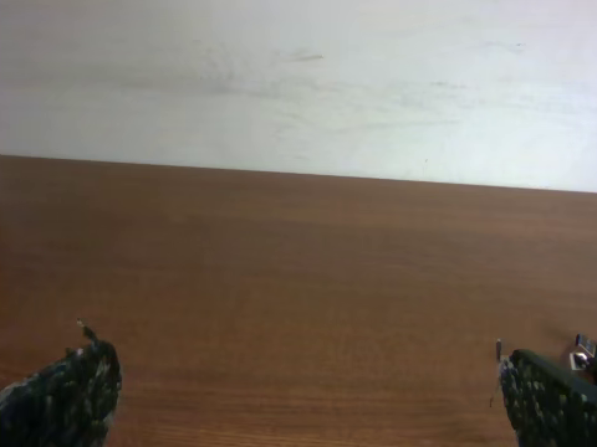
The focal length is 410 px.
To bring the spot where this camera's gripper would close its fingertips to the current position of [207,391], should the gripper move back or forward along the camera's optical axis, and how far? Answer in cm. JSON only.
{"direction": "forward", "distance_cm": 18.8}

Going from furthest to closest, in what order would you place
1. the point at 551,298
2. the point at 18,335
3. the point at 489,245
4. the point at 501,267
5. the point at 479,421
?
the point at 489,245
the point at 501,267
the point at 551,298
the point at 18,335
the point at 479,421

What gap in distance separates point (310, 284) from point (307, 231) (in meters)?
0.098

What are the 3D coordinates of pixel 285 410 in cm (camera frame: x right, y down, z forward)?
(-0.8, 12.6, 27.1)

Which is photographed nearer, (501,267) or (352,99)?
(501,267)

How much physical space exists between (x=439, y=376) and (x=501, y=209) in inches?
12.77

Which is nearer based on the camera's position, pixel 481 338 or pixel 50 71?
pixel 481 338

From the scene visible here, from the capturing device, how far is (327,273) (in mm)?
402

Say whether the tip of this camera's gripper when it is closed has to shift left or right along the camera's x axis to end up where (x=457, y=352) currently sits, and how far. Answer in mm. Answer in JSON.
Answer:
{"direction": "right", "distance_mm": 123}

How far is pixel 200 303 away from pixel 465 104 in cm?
44.3

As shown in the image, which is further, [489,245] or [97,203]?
[97,203]

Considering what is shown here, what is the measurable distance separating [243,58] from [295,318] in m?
0.379

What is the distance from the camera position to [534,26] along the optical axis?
1.629ft

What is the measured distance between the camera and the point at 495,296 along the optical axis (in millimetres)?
375

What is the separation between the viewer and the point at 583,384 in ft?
0.237

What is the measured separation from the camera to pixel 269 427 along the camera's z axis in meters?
0.260

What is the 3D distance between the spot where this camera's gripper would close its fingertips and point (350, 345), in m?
0.238

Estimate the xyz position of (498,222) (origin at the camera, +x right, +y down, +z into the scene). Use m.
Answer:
(0.255, -0.001, 0.500)

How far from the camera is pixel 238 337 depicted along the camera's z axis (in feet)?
1.074

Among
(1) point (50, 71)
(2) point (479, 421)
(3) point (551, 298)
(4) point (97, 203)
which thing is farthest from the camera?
(1) point (50, 71)

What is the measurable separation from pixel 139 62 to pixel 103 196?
0.647 feet

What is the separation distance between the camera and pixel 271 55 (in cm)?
55.1

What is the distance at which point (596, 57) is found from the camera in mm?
505

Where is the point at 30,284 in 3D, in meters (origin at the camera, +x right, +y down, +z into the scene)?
(-0.244, 0.056, 0.379)

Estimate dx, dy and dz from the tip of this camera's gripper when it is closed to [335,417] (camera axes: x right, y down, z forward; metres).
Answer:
(0.020, 0.095, 0.171)

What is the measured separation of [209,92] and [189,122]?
5.7 centimetres

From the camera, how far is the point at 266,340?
324mm
